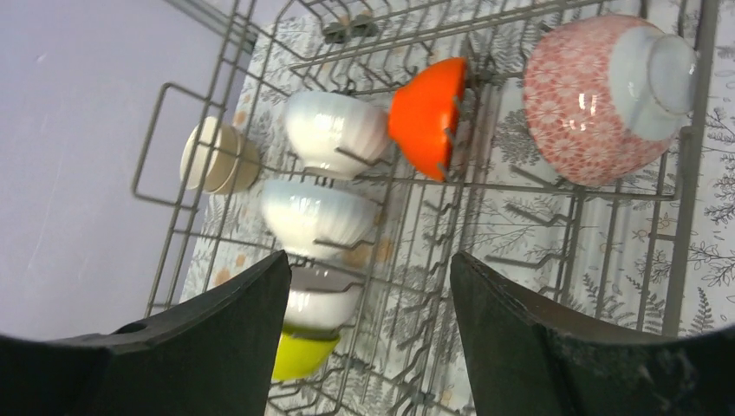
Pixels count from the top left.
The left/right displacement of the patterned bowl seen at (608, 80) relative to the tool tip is 13.7 cm to the right.
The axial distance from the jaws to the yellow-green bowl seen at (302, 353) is 3.6 cm.
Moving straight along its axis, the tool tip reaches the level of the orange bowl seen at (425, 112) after 17.6 cm.
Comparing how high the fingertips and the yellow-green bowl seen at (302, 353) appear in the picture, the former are higher.
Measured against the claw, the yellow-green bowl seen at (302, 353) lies left.
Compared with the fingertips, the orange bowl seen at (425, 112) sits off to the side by 4.4 cm to the right.
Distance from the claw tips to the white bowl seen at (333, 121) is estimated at 22.2 cm.
